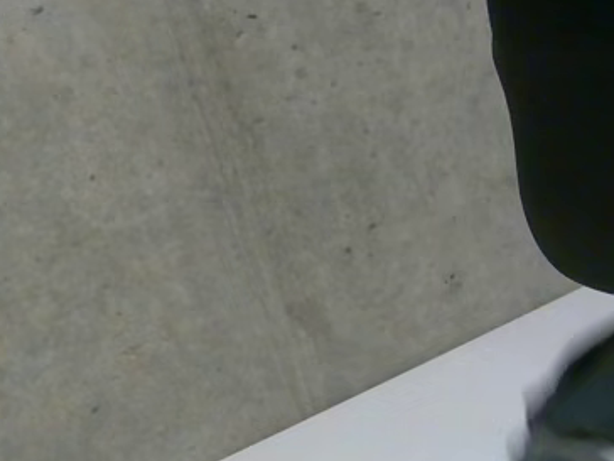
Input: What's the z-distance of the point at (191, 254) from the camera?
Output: That's 26.6 in.
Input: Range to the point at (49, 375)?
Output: It's roughly 24.7 in from the lens.
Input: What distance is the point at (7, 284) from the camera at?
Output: The depth is 23.9 in.
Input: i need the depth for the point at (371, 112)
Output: That's 29.4 in.
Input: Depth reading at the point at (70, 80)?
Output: Looks like 24.3 in.
